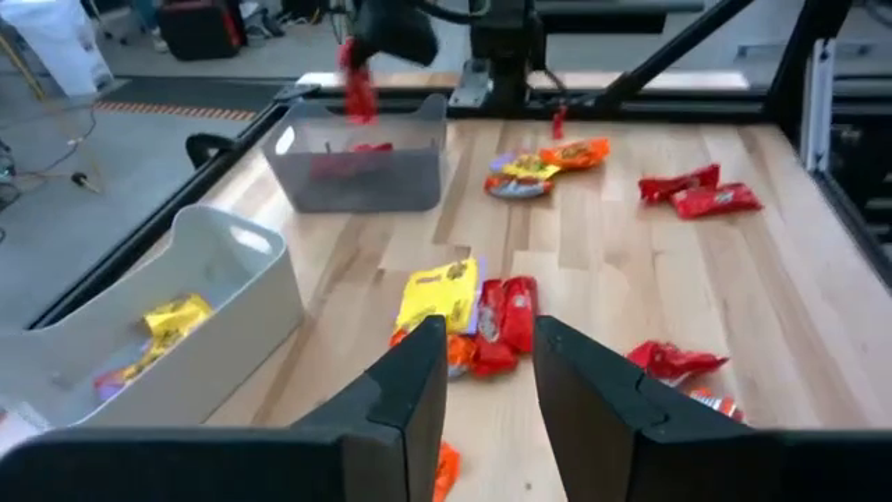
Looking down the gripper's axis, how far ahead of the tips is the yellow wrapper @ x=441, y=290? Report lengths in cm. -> Close to 26.2 cm.
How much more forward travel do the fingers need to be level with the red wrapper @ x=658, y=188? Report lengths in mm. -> 385 mm ahead.
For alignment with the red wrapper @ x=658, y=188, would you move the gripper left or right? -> Confirmed: right.
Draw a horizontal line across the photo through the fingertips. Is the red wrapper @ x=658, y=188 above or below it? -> In the photo, the red wrapper @ x=658, y=188 is above the fingertips.
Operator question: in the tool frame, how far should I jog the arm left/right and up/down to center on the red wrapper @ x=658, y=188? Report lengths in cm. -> It's 21.4 cm right and 4.3 cm down.
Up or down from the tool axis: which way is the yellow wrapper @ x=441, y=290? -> The gripper should go down.
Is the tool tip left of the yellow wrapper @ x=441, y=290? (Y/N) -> N
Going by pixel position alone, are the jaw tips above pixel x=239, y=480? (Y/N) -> Y.
